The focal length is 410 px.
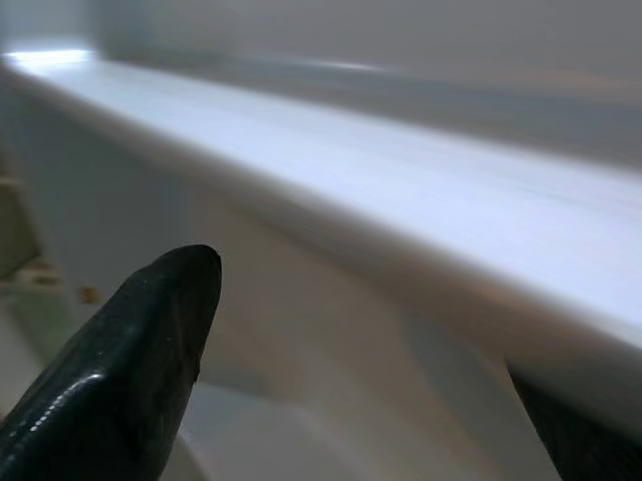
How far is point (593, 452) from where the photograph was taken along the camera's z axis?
67mm

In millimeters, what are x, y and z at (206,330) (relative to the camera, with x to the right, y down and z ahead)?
(-25, 21, 89)

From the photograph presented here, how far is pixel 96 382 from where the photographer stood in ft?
0.182

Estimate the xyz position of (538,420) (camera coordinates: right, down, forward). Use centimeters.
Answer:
(4.2, 3.6, 7.9)

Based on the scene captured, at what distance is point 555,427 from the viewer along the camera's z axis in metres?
0.074

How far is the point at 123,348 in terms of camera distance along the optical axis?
0.059 m

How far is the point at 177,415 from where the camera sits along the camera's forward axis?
0.241 feet

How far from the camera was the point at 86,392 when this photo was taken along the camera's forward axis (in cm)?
5.5

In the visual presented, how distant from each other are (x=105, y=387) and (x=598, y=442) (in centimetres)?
7.6

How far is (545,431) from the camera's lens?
0.253 feet

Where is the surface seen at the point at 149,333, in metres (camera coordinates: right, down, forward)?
(-0.026, 0.015, 0.063)

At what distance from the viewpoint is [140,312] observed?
2.52 inches

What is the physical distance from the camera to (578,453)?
0.069m
